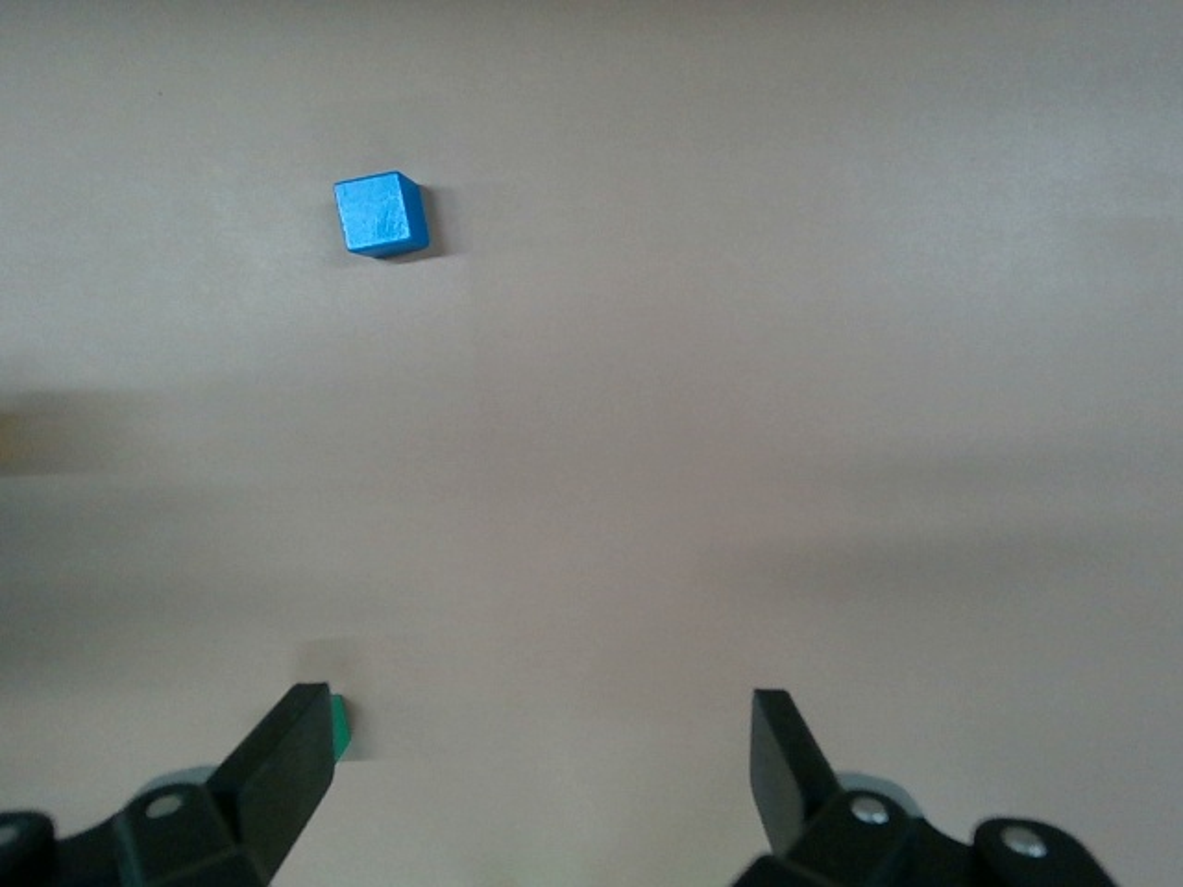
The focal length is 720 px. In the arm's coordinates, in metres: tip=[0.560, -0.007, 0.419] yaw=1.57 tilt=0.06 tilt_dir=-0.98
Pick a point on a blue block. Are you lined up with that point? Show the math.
Blue block: pixel (379, 207)
Where the gripper would land: (603, 442)
Gap right in the image ≈ -0.155 m
Gap up in the image ≈ 0.177 m
Image right, in the arm's axes = (cos(yaw), sin(yaw)) = (cos(1.57), sin(1.57)) = (0.001, 1.000)
Image up, in the arm's axes = (-sin(yaw), cos(yaw)) = (-1.000, 0.001)
Move = gap right * image right + gap up * image up = -0.155 * (0.001, 1.000) + 0.177 * (-1.000, 0.001) = (-0.177, -0.155) m
Goal = tip + move = (0.560, -0.007) + (-0.177, -0.155) = (0.383, -0.162) m
Distance to move = sqrt((-0.177)^2 + (-0.155)^2) = 0.235 m
Lined up (within 0.02 m)? 0.235 >= 0.02, so no
